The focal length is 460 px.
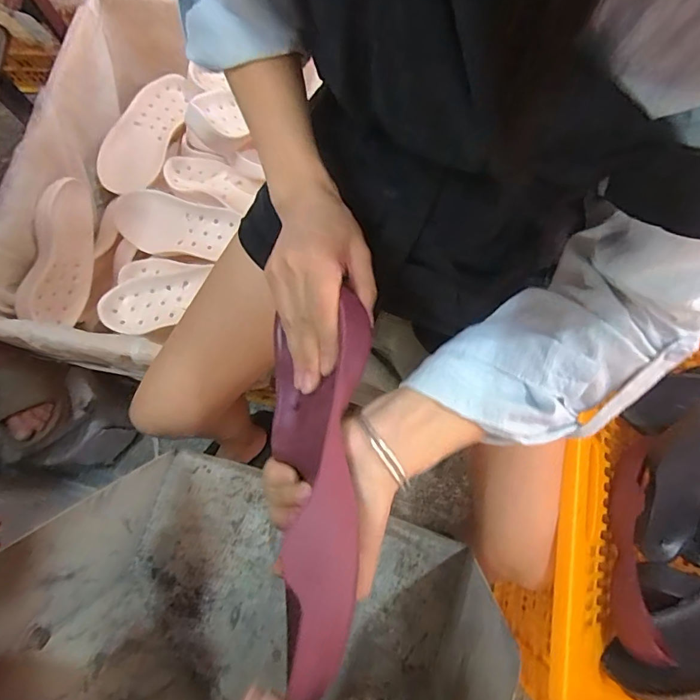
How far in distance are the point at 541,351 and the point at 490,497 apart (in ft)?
1.07

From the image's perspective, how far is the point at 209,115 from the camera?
772 millimetres

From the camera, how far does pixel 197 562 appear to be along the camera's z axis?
60.7 centimetres

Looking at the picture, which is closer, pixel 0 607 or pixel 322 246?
pixel 322 246

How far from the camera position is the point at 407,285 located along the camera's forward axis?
46.2 cm

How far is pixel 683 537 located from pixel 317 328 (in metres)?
0.67

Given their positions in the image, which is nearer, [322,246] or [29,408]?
[322,246]

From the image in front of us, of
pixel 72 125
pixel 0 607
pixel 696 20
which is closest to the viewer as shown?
pixel 696 20

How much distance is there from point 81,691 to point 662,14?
665 millimetres

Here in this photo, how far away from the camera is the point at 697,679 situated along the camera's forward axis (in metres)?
0.50

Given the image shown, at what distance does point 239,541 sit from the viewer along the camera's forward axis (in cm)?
61.0

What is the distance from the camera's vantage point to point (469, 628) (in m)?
0.47

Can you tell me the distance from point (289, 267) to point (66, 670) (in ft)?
1.52

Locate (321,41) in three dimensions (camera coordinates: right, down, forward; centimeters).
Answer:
(-1.7, -19.4, 28.8)

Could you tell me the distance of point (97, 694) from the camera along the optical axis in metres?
0.47

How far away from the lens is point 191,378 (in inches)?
20.70

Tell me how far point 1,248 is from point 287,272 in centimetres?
63.4

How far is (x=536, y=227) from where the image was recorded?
1.289ft

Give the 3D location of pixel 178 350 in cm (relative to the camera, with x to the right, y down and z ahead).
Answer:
(-20.1, 0.0, 54.6)

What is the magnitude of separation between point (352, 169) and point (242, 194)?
0.50 m

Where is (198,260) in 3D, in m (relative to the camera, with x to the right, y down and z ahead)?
(-0.263, -0.157, 0.807)

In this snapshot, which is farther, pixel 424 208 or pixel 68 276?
pixel 68 276

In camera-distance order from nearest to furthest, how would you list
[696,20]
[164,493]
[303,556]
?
[696,20], [303,556], [164,493]
